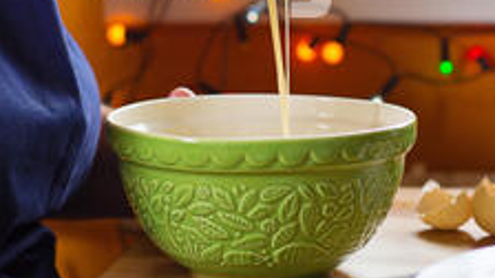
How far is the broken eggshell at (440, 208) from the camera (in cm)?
71.2
